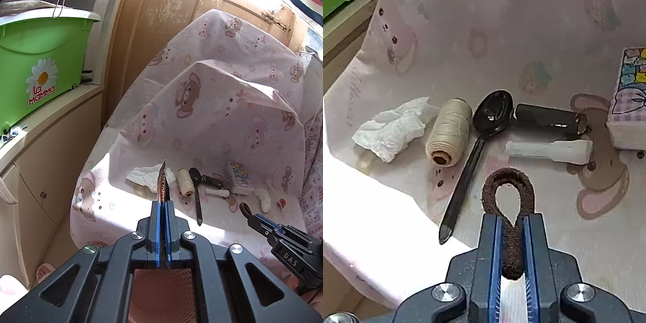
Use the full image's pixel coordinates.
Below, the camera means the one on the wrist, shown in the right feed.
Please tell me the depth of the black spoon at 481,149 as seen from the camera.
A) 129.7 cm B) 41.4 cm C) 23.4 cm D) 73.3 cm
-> C)
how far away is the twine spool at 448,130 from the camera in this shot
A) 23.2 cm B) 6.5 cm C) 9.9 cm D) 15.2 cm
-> A)
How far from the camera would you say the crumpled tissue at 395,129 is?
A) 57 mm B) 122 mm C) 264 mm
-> C)
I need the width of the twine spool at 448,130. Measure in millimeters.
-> 27 mm
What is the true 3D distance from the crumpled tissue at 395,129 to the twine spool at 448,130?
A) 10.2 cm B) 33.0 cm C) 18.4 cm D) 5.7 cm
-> D)
